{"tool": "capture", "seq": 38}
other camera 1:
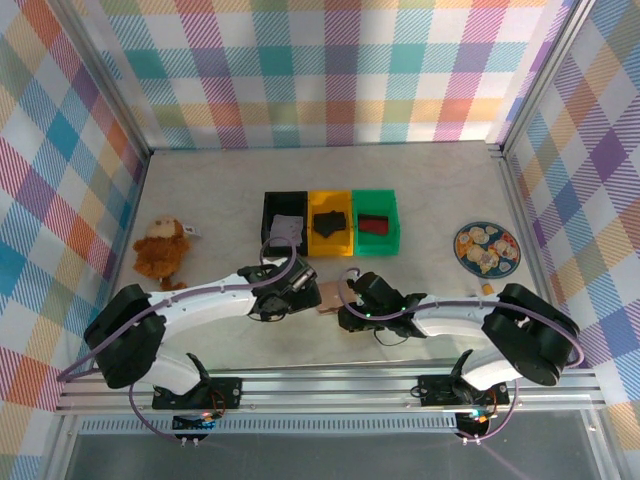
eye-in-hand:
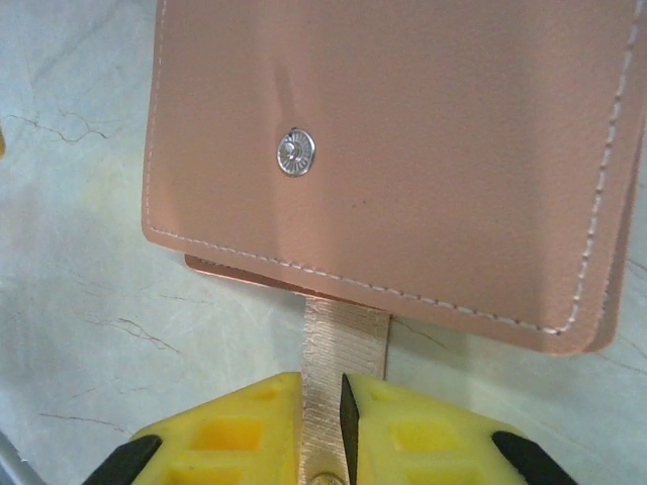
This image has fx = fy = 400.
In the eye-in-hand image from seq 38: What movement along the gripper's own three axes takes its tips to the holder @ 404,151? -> right 1.3 cm; up 5.7 cm; back 0.2 cm
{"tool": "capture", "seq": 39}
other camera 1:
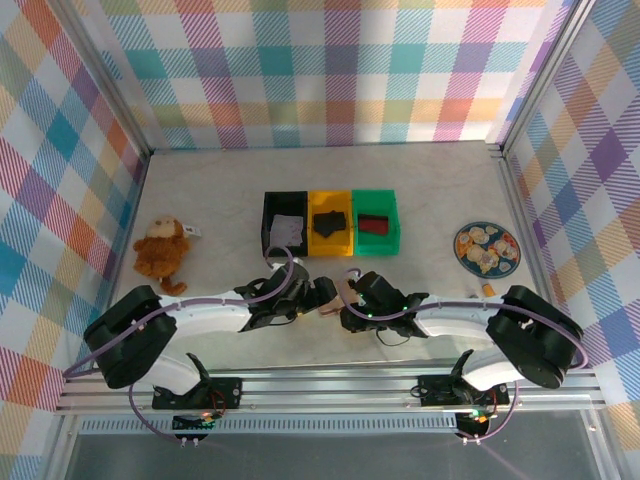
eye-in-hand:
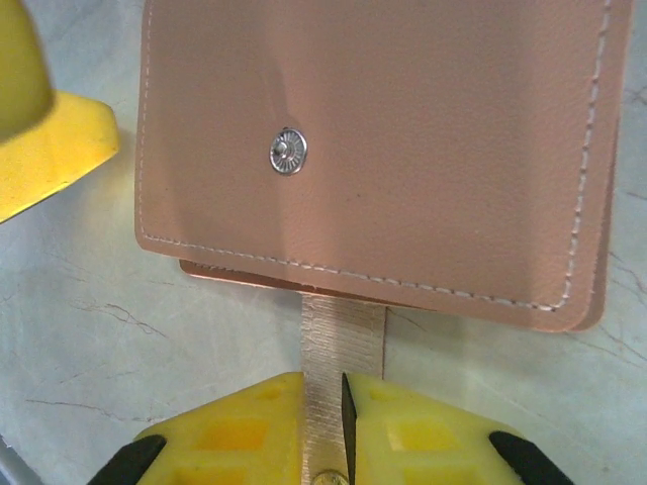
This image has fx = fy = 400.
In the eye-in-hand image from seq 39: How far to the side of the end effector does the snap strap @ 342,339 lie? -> right 0.4 cm
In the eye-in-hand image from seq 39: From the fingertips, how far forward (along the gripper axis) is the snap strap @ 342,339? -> around 0.8 cm
